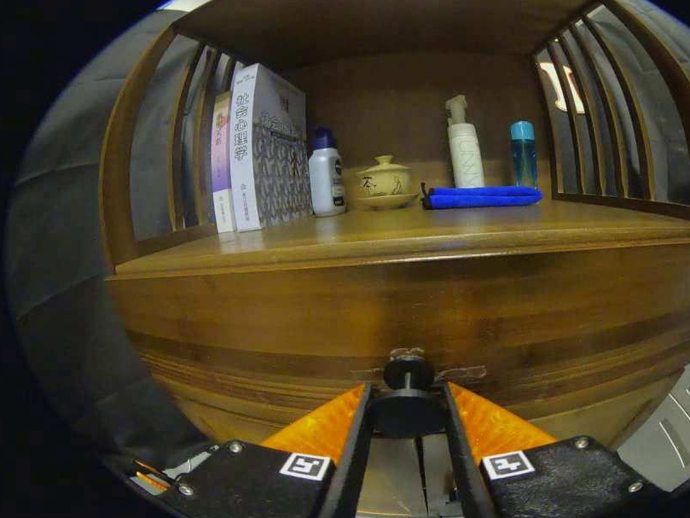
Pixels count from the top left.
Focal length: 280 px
How far do you reckon the blue cap near <323, 137> is from the tall white pump bottle near <464, 145> in cm? No need to be exact. Number only.

19

What's the range from the camera to the folded blue cloth near <482, 197> in cm? No need to be exact. Number only.

27

How much distance separates the camera from the blue cap near <323, 137> in cm? No need to be exact. Number only.

34

How far away does the spot at <478, 352> sit from the point where this was shot in cm? No need to be exact. Number only.

13

Say the depth of the tall white pump bottle near <464, 145>. (in cm) No need to be exact. Number only.

34

Not the pixel distance, the real one: how far is the translucent blue bottle near <524, 154> from the folded blue cloth near <482, 197> in cm? No need to be exact. Number only.

14

Say whether the translucent blue bottle near <524, 154> is located less than 10cm from the camera that shot this. Return a boolean.

false

